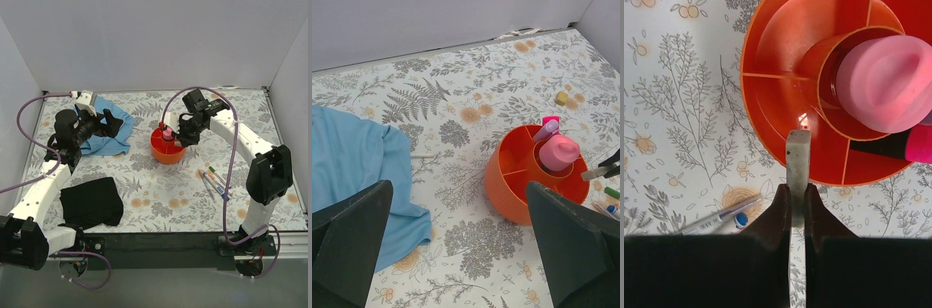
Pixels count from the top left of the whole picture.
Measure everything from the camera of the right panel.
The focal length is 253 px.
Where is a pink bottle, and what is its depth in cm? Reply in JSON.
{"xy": [888, 84], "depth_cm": 10.0}
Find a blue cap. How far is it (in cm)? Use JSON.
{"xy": [741, 221], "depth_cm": 28.6}
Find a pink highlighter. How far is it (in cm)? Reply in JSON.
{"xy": [930, 144], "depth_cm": 16.3}
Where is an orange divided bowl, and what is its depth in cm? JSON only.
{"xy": [764, 103], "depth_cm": 22.5}
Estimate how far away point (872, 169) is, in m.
0.20
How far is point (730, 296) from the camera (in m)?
0.03
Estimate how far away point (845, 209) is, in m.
0.31
